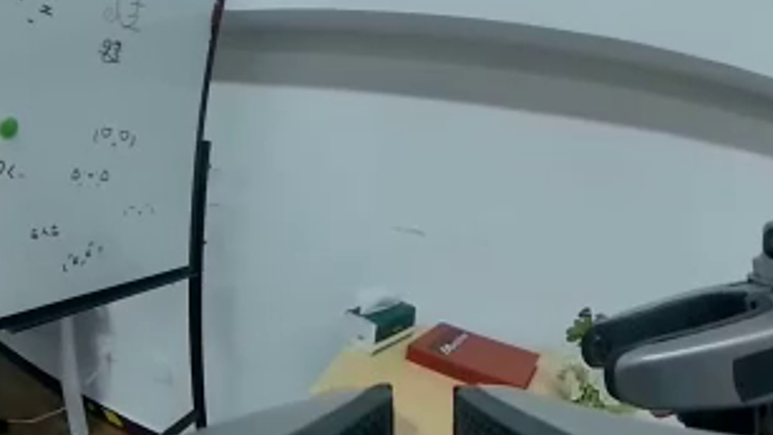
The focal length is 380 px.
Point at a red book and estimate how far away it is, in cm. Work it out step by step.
Location: (479, 360)
Opposite edges: (416, 339), (531, 377)
Apparent span = √((531 - 416)² + (377 - 339)²) = 121 px
Physical span ≈ 24.6 cm
Distance from the camera = focal length × physical span / apparent span = 380 × 24.6 / 121 = 77.3 cm
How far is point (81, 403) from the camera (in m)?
1.034
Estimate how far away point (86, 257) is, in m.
0.558
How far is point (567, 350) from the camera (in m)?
0.908
